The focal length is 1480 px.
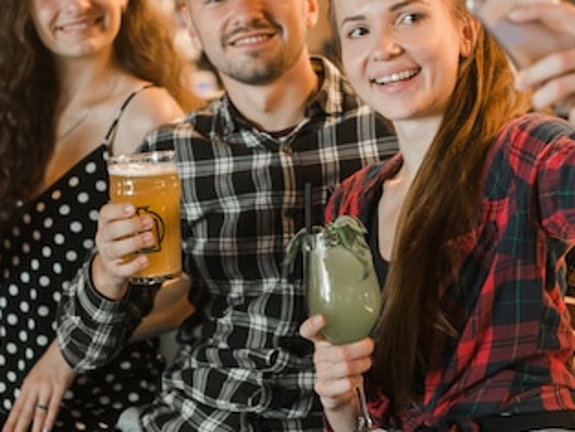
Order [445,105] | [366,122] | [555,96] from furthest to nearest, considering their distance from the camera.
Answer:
[366,122]
[445,105]
[555,96]

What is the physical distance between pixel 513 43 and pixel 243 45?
88 cm

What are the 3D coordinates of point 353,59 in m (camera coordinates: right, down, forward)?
(0.09, -0.22, 2.07)

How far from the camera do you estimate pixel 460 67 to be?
210 cm

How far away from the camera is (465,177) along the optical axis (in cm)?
199

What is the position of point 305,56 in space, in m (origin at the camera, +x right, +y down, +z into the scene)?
(0.03, -0.27, 2.48)

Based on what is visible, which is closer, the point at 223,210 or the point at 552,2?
the point at 552,2

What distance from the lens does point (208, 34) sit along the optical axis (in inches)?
97.1

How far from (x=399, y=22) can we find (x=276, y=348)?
58 centimetres

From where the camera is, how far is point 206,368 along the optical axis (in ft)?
7.97

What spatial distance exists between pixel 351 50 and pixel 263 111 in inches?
16.0

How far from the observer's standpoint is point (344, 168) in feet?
7.92

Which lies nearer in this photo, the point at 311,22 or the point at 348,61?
the point at 348,61

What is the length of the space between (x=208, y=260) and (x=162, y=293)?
0.55 ft

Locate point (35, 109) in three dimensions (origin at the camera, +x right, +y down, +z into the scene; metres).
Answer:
(-0.48, -0.20, 2.81)

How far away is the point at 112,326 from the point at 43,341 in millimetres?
306

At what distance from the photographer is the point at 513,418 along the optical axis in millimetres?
1939

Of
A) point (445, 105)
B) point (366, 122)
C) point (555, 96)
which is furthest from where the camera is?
point (366, 122)

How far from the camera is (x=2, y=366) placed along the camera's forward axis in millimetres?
2706

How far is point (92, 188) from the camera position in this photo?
2661mm

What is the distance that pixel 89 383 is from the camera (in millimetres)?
2662

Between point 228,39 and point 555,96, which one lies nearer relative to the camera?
point 555,96

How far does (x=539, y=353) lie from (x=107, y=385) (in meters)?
0.98
